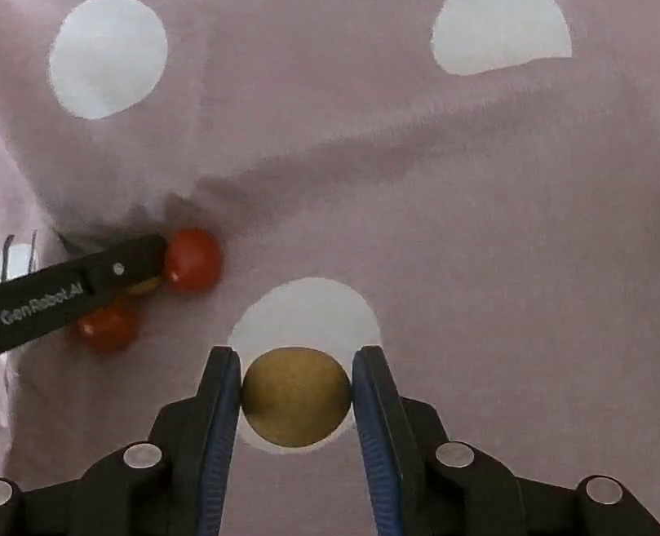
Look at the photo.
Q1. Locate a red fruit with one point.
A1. (195, 260)

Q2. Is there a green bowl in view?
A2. No

